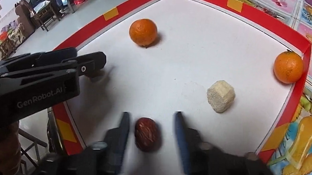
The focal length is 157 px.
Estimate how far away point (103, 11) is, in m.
2.404
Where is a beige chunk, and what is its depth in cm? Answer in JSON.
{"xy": [220, 96], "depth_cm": 11.2}
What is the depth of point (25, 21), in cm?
273.3
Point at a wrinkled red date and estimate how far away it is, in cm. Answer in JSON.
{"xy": [147, 137], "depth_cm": 11.3}
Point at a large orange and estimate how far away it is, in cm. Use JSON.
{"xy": [143, 31], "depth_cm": 17.2}
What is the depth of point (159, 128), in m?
0.129
